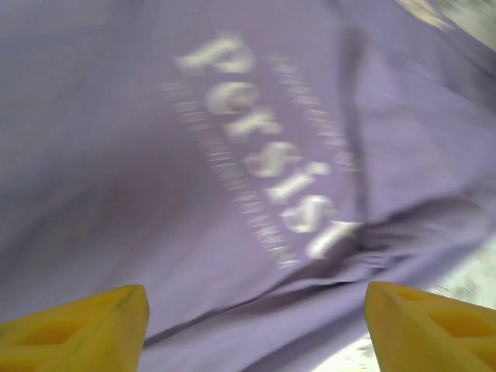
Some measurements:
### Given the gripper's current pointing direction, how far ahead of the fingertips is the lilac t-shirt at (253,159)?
14.8 cm

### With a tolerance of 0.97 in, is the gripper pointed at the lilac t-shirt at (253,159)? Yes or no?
yes

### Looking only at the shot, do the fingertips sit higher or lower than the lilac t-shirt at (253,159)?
lower

